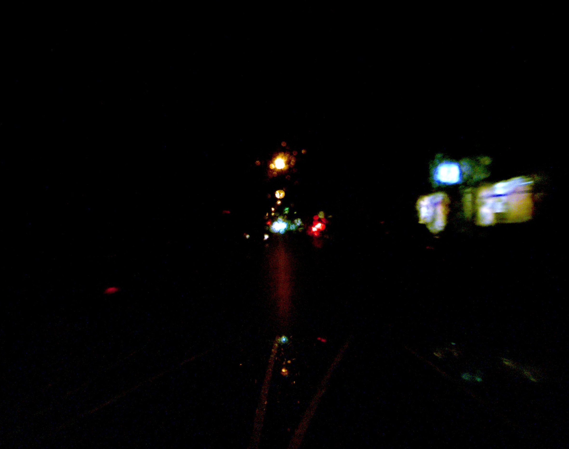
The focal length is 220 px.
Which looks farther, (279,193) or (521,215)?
(279,193)

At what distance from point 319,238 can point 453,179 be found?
47.5 ft

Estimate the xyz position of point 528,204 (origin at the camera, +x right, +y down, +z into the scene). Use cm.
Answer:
(823, -66, 753)

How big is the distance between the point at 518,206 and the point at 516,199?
55 centimetres

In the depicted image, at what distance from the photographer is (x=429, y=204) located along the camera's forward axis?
39.7ft

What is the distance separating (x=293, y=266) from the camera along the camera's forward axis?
28.5 ft

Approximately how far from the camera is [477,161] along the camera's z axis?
9.08 meters

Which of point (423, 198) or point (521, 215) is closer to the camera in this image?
point (521, 215)

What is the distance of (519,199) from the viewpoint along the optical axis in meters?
8.11

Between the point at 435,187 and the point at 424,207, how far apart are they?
4.33 ft

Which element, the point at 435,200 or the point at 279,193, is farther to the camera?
the point at 279,193

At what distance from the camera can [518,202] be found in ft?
26.9

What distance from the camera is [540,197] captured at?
680 cm

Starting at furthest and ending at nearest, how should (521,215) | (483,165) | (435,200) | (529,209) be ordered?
(435,200) > (483,165) > (521,215) > (529,209)

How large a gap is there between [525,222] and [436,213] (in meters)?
4.96

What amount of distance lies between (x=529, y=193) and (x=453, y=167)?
302 centimetres

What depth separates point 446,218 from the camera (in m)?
10.8

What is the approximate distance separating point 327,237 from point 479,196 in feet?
39.3

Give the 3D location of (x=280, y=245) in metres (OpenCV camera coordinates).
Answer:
(-0.21, 1.67, 17.06)

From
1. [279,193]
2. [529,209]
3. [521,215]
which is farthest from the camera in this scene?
[279,193]

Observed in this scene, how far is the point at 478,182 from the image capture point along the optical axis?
8.84 meters

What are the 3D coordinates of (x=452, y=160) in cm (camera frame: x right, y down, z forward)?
(788, -295, 1038)

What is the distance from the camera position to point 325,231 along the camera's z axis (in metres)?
20.3
